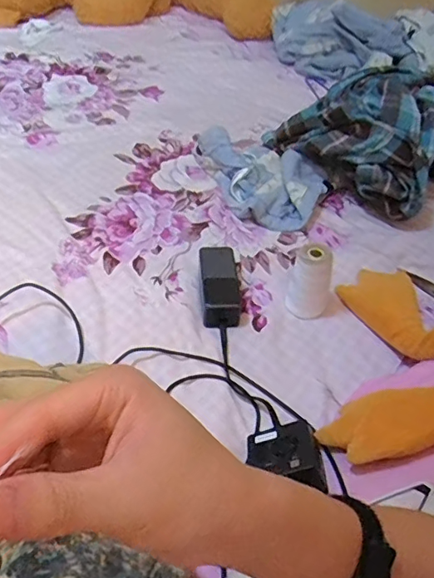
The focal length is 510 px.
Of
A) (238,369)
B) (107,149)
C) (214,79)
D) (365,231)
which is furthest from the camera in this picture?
(214,79)

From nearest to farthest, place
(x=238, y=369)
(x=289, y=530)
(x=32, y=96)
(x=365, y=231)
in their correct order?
1. (x=289, y=530)
2. (x=238, y=369)
3. (x=365, y=231)
4. (x=32, y=96)

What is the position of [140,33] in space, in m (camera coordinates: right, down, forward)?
(-0.226, -0.751, 1.494)

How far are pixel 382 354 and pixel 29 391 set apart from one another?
47.5cm

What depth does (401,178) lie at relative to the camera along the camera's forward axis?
914mm

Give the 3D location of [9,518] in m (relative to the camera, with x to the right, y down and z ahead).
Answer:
(-0.069, 0.076, 0.167)

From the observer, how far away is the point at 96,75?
1.266 m

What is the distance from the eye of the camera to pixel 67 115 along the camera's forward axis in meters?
1.127

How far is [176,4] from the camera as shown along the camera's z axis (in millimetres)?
1608

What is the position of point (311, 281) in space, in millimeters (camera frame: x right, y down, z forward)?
(134, -11, 719)

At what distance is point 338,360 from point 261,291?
16.0 cm

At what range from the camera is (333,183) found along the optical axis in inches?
39.04

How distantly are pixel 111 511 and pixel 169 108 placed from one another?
44.21 inches

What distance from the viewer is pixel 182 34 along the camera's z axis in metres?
1.516

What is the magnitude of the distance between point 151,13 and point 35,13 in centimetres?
34.7

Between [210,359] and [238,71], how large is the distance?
96.4 centimetres

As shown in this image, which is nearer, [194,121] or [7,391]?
[7,391]

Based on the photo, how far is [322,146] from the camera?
947mm

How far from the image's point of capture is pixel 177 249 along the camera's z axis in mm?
849

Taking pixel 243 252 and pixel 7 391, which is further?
pixel 243 252

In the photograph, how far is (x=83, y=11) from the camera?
1525 millimetres

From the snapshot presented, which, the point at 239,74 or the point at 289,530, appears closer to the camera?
the point at 289,530

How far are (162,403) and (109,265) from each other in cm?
61.3
